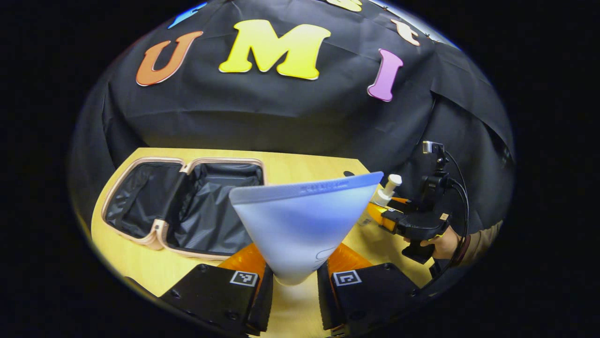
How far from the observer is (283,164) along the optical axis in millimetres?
543

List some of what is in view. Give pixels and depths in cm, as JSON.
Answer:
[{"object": "pale blue squeeze tube", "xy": [302, 225], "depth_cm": 5.7}]

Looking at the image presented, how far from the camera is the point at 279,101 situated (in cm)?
45.4

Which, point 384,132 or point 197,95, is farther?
point 384,132

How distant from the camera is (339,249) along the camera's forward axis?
10.5 cm

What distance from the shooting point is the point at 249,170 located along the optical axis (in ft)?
1.35

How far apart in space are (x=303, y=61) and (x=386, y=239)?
72.3 centimetres

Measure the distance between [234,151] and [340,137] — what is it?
0.44 m

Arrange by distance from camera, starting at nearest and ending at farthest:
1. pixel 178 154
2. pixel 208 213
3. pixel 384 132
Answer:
pixel 208 213 < pixel 178 154 < pixel 384 132

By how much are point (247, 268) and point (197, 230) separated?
265 millimetres

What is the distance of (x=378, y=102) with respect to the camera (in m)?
0.51

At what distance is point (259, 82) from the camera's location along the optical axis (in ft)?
1.30

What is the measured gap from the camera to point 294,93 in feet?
1.46

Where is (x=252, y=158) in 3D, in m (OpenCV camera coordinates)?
(-0.134, -0.038, 0.408)

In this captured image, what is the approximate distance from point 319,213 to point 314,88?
52.3cm

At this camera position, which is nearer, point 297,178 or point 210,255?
point 210,255

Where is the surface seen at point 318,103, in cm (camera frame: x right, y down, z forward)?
(7.1, -27.7, 48.4)

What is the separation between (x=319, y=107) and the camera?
496mm
